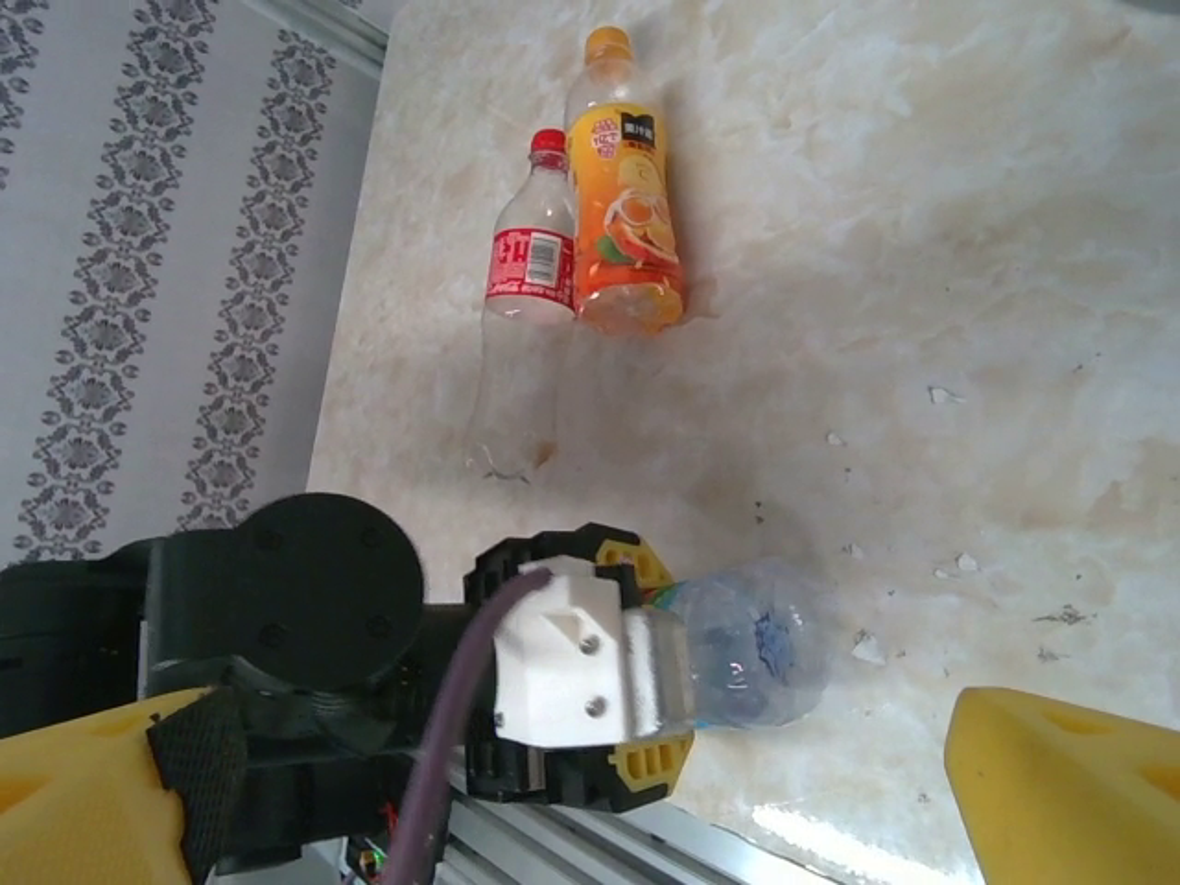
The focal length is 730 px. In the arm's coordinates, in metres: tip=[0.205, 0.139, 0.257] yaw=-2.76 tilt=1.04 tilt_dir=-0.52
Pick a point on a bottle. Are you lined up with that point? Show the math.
Bottle: pixel (755, 649)
Going straight down, the gripper lands at: (1093, 685)
Error right in the picture ≈ -0.112 m
Error up in the picture ≈ 0.015 m
Picture right, in the arm's axes = (cos(yaw), sin(yaw)) = (cos(-2.76), sin(-2.76)) = (-0.928, -0.372)
Picture up, in the arm's axes = (-sin(yaw), cos(yaw)) = (0.372, -0.928)
Move = error right × picture right + error up × picture up = -0.112 × (-0.928, -0.372) + 0.015 × (0.372, -0.928) = (0.110, 0.028) m
Goal = tip + move = (0.205, 0.139) + (0.110, 0.028) = (0.315, 0.167) m
Length of the move = √(0.110² + 0.028²) = 0.114 m
Lined up (within 0.02 m)? 0.114 ≥ 0.02, so no
